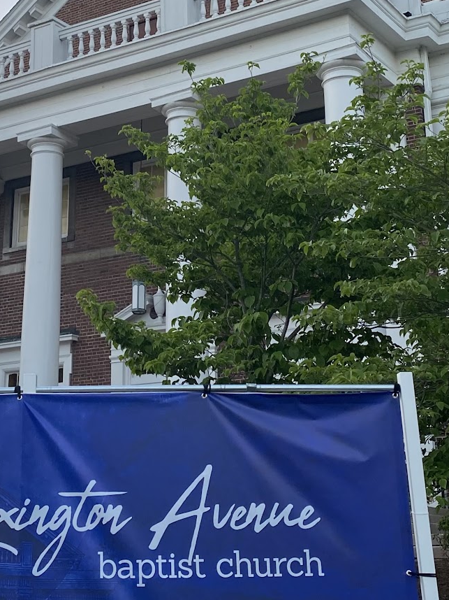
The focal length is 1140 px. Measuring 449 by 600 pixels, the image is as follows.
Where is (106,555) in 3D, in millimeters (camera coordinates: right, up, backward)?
(-543, -1150, -5370)

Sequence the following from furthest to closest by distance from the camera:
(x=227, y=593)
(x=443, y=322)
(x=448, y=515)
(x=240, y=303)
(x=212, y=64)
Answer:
1. (x=212, y=64)
2. (x=448, y=515)
3. (x=240, y=303)
4. (x=443, y=322)
5. (x=227, y=593)

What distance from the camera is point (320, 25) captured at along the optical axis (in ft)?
55.2

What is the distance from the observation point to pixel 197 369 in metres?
11.3

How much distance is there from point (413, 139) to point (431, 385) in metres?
8.31

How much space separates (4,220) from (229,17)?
7726 mm

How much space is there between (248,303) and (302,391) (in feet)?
17.5

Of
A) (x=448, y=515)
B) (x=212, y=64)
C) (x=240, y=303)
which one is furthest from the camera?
(x=212, y=64)

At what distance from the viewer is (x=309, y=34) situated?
16.9m

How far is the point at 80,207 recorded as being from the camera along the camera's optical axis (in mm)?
22132

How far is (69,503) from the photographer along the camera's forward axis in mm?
5401

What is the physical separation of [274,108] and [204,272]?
1805 mm

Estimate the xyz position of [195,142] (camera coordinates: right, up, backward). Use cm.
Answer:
(-27, 153, -1107)

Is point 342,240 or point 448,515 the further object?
point 448,515

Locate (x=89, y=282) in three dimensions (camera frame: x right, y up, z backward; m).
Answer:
(-2.55, 0.32, -21.64)

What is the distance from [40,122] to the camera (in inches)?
776

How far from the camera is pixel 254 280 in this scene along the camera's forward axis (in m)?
11.1

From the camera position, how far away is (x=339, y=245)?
9302mm

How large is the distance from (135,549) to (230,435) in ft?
2.21

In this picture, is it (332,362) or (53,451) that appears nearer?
(53,451)

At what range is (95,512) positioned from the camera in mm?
5407

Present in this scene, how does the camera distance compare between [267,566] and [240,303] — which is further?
[240,303]

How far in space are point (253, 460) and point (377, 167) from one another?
4318 mm
